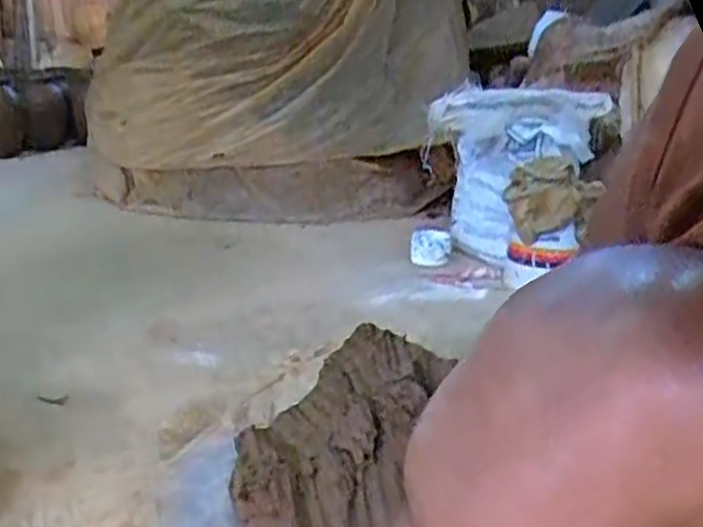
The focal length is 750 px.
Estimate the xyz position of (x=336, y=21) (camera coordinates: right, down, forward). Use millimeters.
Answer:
(-39, -639, 1979)

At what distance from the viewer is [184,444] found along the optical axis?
100.6cm

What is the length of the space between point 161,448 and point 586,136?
45.57 inches

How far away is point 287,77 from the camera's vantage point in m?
2.047

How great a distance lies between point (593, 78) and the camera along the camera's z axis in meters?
1.788

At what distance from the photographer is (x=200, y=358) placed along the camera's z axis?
4.226 ft

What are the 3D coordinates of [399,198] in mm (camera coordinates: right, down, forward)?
(150, -204, 2342)

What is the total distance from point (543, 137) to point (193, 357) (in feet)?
2.993

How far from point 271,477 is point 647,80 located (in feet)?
4.358

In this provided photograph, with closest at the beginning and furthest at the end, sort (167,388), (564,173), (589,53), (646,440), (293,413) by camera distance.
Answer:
1. (646,440)
2. (293,413)
3. (167,388)
4. (564,173)
5. (589,53)

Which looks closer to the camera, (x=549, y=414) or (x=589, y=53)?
(x=549, y=414)

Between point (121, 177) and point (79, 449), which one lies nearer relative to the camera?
point (79, 449)

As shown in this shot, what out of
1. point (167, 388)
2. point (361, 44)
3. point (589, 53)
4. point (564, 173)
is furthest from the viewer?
point (361, 44)

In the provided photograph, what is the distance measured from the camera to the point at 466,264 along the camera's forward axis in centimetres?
173.8

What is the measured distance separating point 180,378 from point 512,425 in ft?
3.537

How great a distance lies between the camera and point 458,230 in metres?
1.839

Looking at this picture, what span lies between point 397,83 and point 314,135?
315 millimetres

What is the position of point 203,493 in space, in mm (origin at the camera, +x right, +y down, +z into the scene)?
(-179, 279, 909)

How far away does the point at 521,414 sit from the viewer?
0.688 ft

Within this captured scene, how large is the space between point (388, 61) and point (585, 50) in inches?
23.48

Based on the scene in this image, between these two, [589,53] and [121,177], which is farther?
[121,177]

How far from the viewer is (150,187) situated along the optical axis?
231.4cm

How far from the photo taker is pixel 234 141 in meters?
2.076
